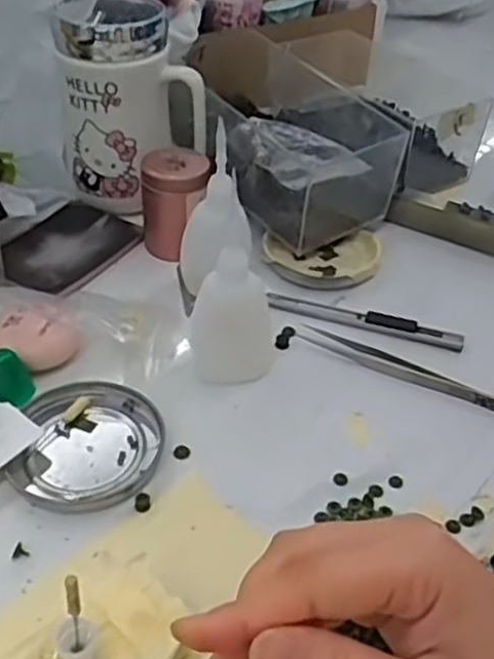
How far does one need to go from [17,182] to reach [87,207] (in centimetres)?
5.7

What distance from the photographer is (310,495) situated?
0.371 metres

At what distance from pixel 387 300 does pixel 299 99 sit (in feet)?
0.813

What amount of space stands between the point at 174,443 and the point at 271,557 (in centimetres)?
14.7

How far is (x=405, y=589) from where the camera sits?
23.1cm

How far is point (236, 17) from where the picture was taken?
0.651 meters

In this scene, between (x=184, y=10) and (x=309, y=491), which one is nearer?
(x=309, y=491)

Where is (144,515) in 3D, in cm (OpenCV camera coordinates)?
(-4.8, 8.8, 35.5)

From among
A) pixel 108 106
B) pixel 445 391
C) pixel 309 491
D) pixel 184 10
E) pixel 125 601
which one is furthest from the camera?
pixel 184 10

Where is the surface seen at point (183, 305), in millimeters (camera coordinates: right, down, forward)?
(-41, -16, 481)

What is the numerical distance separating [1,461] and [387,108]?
441 millimetres

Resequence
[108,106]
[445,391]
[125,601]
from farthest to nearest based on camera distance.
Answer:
[108,106]
[445,391]
[125,601]

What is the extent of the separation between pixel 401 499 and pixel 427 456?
0.036 m

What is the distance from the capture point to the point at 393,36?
3.056ft

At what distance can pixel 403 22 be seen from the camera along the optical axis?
36.79 inches

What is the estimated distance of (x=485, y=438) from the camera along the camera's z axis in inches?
16.00

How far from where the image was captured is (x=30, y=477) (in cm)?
37.2

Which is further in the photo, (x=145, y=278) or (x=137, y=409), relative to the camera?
(x=145, y=278)

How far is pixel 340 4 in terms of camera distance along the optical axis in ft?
2.245

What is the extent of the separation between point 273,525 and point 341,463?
0.050m

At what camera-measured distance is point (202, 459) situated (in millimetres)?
380

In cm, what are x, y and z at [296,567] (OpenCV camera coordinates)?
(1.6, 7.6, 23.9)

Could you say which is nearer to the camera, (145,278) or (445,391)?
(445,391)
